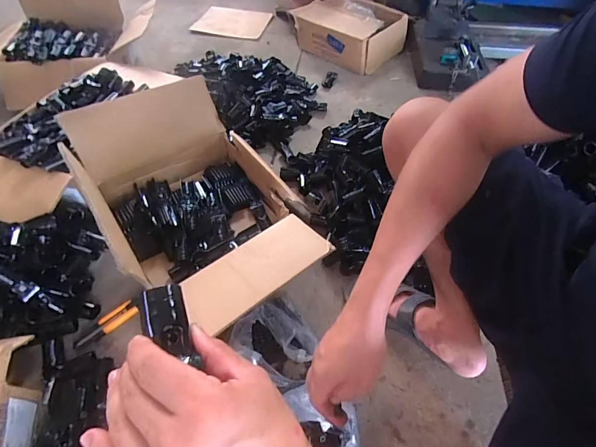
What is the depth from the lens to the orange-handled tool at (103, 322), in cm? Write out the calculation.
Edge pixels: (73, 346), (138, 304)
Real size across the line of sight ≈ 15.2 cm
Size in the image = √((138 - 73)² + (346 - 304)²) = 77 px
Focal length ≈ 360 px
Depth = focal length · real size / size in the image = 360 · 15.2 / 77 = 71.1 cm
